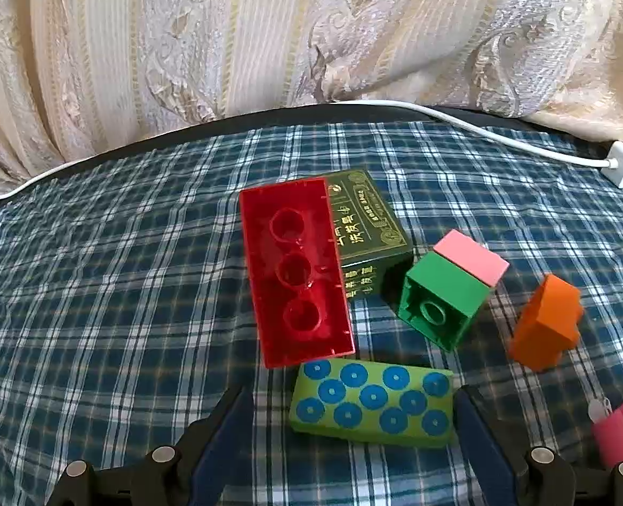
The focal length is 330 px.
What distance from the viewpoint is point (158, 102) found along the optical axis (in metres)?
0.310

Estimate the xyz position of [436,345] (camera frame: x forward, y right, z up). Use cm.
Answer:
(13.6, 5.6, -4.1)

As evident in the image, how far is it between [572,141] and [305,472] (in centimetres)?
41.2

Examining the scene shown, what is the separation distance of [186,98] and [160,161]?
86 millimetres

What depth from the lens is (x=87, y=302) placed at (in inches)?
6.91

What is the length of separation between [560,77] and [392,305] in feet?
0.950

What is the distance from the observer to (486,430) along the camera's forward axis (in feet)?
0.248

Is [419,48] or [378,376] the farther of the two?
[419,48]

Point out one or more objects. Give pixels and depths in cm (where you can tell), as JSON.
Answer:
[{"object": "clear red brick", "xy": [297, 275]}, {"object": "orange brick", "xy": [545, 323], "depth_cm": 10.4}, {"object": "green brick", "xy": [438, 302], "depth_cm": 12.3}, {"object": "pink brick", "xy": [473, 256], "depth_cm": 13.1}, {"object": "dark green box", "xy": [372, 227], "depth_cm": 14.7}]

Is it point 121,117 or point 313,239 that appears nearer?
point 313,239

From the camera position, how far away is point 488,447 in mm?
71

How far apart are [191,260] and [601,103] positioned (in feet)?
1.449

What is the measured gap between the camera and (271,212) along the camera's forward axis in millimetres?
117

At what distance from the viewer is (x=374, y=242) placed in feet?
0.464

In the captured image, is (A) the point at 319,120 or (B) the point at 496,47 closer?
(B) the point at 496,47

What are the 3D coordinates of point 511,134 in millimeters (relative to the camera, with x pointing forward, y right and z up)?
(285, 203, 134)

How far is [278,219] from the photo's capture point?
117 mm

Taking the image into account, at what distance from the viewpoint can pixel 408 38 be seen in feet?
0.812
